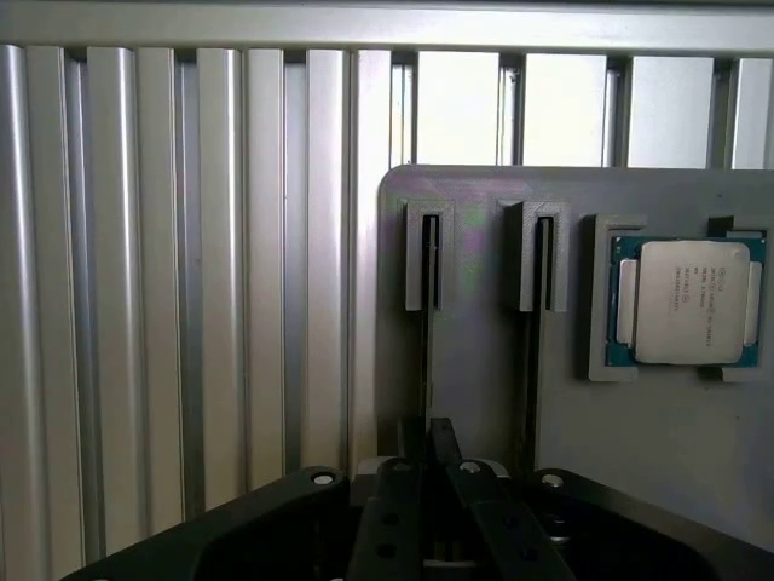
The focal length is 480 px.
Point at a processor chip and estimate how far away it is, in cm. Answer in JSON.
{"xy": [689, 300], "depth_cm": 15.9}
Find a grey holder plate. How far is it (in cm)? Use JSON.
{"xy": [484, 375], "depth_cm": 17.5}
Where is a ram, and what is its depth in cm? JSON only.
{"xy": [427, 362], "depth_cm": 16.9}
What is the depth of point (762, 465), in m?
0.18
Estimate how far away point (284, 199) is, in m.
0.18
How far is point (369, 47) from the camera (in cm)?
17.4
